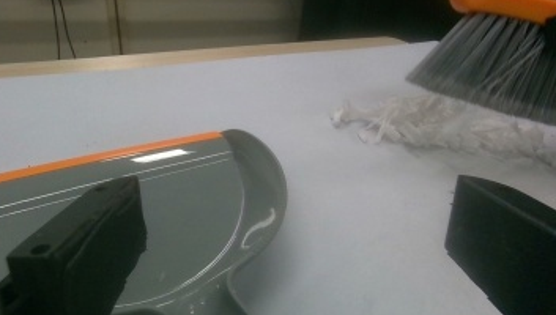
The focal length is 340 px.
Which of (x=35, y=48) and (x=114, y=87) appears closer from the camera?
(x=114, y=87)

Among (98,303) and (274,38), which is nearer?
(98,303)

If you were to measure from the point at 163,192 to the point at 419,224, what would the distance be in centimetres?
17.0

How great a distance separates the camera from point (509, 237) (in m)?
0.071

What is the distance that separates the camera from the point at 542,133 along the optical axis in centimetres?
38.7

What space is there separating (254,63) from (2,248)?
0.333m

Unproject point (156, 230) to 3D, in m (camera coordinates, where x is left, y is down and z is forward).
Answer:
(0.069, 0.041, 0.189)

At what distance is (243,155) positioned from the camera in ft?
0.816

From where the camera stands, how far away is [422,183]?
0.889 ft

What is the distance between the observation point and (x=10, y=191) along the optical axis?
188mm

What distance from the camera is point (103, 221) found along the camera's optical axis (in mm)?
69

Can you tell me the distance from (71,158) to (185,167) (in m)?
0.075

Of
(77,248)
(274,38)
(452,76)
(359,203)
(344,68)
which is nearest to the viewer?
(77,248)

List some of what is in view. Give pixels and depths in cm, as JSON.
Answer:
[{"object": "dustpan", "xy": [186, 210], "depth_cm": 20.6}]

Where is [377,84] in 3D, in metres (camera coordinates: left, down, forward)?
(-0.123, -0.091, 0.436)

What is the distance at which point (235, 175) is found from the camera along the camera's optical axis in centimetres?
24.1

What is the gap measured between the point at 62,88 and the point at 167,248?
0.729ft

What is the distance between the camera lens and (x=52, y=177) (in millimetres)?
203
